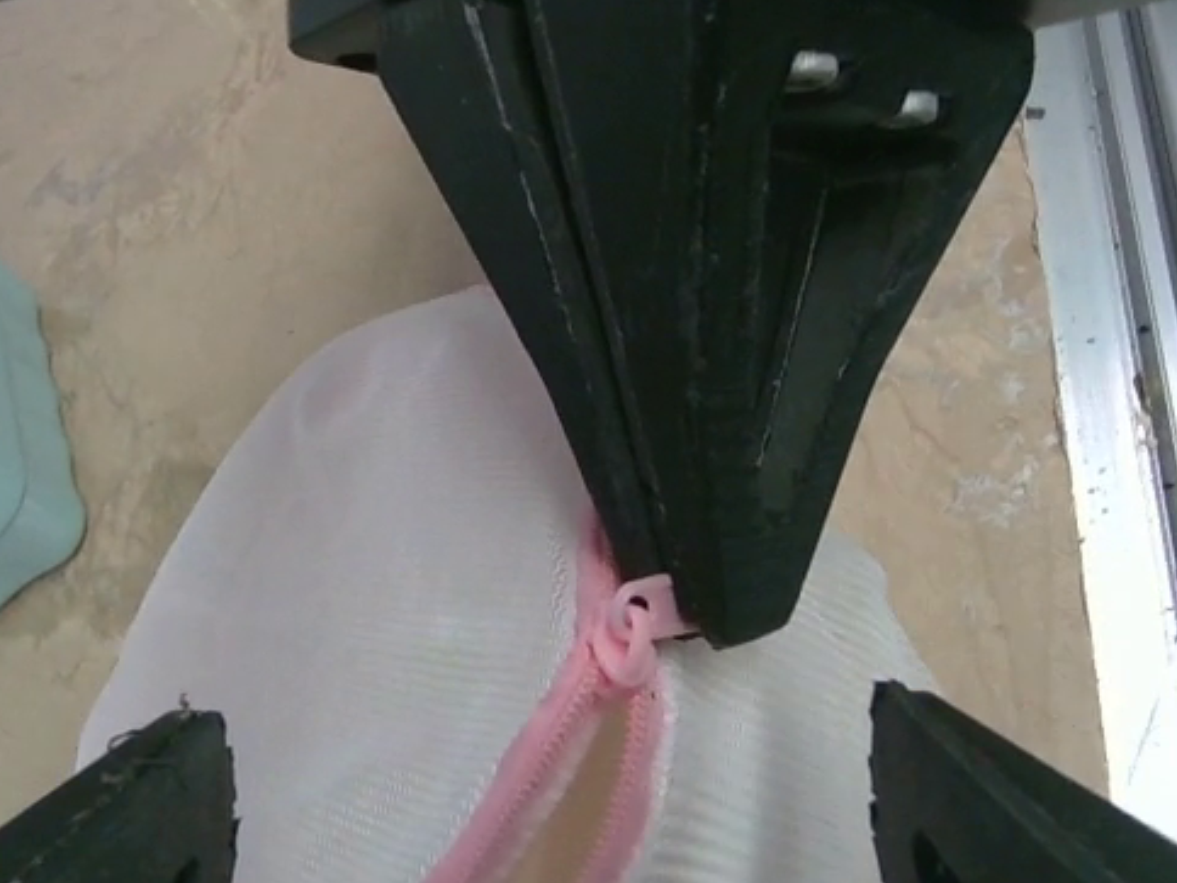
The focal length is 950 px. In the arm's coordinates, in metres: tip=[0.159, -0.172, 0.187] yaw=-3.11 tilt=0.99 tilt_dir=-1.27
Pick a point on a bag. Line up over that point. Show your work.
Bag: pixel (579, 762)
Spot straight below the gripper: (600, 776)
Error right in the image ~ -0.002 m
Error up in the image ~ 0.001 m
Image right, in the arm's axes = (cos(yaw), sin(yaw)) = (cos(-3.11), sin(-3.11)) = (-1.000, -0.032)
Image up, in the arm's axes = (-sin(yaw), cos(yaw)) = (0.032, -1.000)
Move = error right * image right + error up * image up = -0.002 * (-1.000, -0.032) + 0.001 * (0.032, -1.000) = (0.002, -0.001) m
Target = tip + move = (0.159, -0.172) + (0.002, -0.001) = (0.161, -0.173) m
Length of the move = sqrt(0.002**2 + (-0.001)**2) = 0.002 m
Lined up to begin with (within 0.02 m)? 0.002 < 0.02, so yes
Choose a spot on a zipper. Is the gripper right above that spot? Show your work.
Zipper: pixel (611, 665)
Spot straight below the gripper: (600, 776)
Error right in the image ~ 0.003 m
Error up in the image ~ 0.011 m
Image right, in the arm's axes = (cos(yaw), sin(yaw)) = (cos(-3.11), sin(-3.11)) = (-1.000, -0.032)
Image up, in the arm's axes = (-sin(yaw), cos(yaw)) = (0.032, -1.000)
Move = error right * image right + error up * image up = 0.003 * (-1.000, -0.032) + 0.011 * (0.032, -1.000) = (-0.003, -0.011) m
Target = tip + move = (0.159, -0.172) + (-0.003, -0.011) = (0.156, -0.183) m
Length of the move = sqrt((-0.003)**2 + (-0.011)**2) = 0.011 m
Lined up (within 0.02 m)? 0.011 < 0.02, so yes
